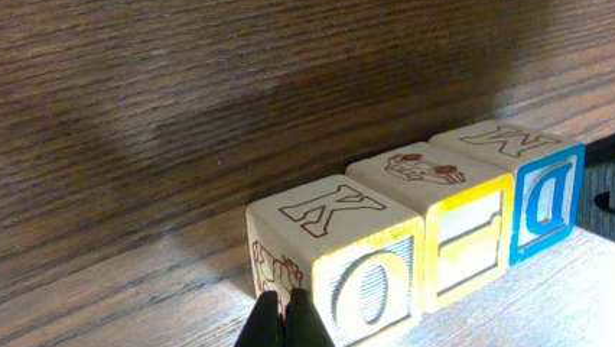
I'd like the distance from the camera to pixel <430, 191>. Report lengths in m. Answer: Approx. 0.114 m
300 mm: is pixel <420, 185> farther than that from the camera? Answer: No
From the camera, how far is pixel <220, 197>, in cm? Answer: Approx. 11.1 cm
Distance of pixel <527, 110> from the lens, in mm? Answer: Approx. 175 mm
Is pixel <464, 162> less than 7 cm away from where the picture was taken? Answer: No
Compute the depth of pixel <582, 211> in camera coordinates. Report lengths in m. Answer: Approx. 0.147 m
